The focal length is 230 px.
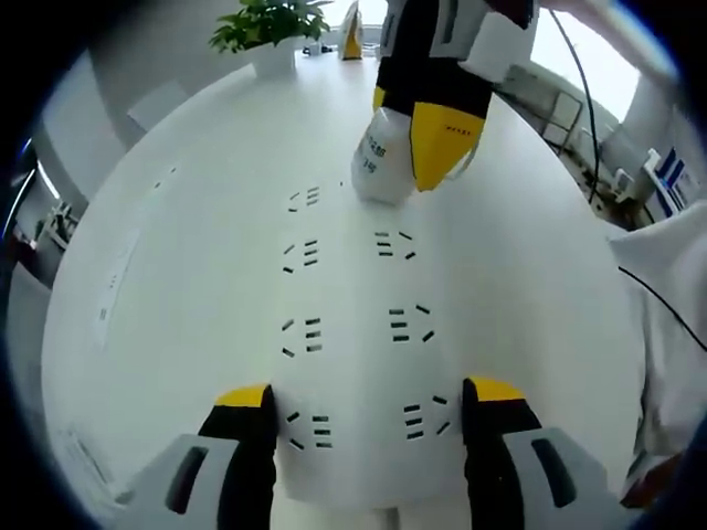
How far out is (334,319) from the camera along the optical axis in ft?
0.34

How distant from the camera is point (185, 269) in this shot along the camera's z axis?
0.16m

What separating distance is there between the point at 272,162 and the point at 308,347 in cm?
20.5

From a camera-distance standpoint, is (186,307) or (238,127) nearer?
(186,307)

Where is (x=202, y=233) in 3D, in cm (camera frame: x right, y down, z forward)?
(-14.7, -3.9, 17.4)

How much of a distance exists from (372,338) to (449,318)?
2.38 inches

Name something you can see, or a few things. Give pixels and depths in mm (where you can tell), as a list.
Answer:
- white power strip [354, 331]: 99 mm
- white charger [379, 166]: 113 mm
- potted plant [271, 28]

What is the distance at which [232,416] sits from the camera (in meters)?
0.07

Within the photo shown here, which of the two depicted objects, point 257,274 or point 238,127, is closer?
point 257,274

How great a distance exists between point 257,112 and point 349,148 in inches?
9.62

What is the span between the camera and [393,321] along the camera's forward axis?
4.01 inches

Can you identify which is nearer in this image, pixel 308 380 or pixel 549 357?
pixel 308 380

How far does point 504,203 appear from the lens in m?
0.18

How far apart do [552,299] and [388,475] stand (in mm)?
163

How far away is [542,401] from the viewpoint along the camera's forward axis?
4.06 inches

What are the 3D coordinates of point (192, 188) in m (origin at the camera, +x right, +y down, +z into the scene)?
(-0.205, -0.105, 0.210)

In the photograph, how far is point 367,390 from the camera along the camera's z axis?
88 mm

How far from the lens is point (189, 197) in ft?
0.66
